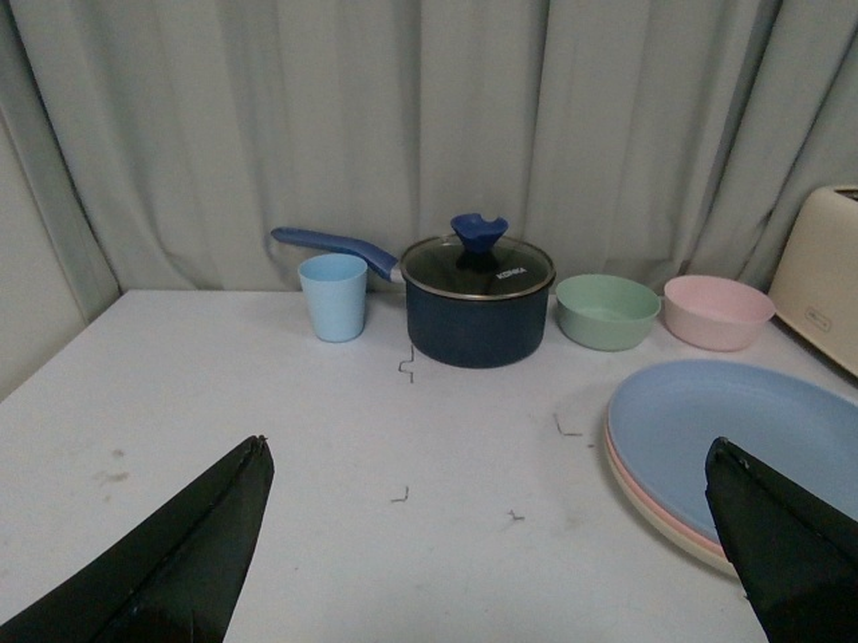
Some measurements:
Q: Tell me the gap between the fingertips and the flat-lying round blue plate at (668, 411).
A: I estimate 445 millimetres.
